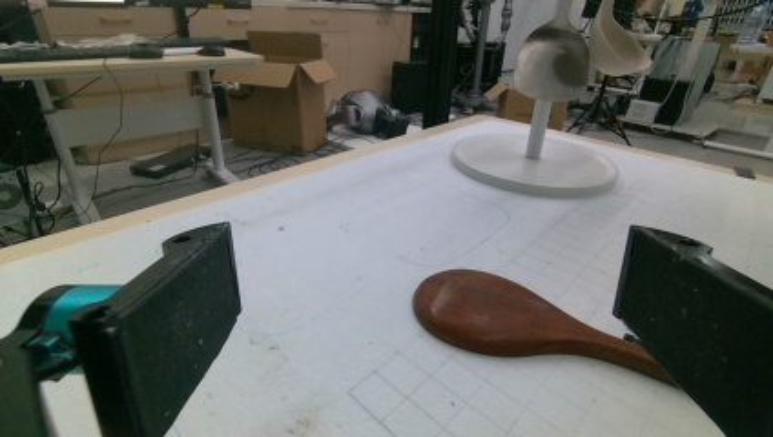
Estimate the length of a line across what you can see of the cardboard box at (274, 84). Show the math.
Physical span ≈ 69.1 cm
Endpoints: (272, 151), (276, 32)
Span in the image = √((276 − 272)² + (151 − 32)²) = 119 px
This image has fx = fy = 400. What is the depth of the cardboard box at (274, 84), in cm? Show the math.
Distance from the camera = focal length × physical span / span in the image = 400 × 69.1 / 119 = 232.3 cm
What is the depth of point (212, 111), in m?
1.809
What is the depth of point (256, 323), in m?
0.249
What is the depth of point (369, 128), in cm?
262.7
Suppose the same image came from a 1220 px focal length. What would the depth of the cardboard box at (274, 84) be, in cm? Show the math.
Distance from the camera = focal length × physical span / span in the image = 1220 × 69.1 / 119 = 708.4 cm
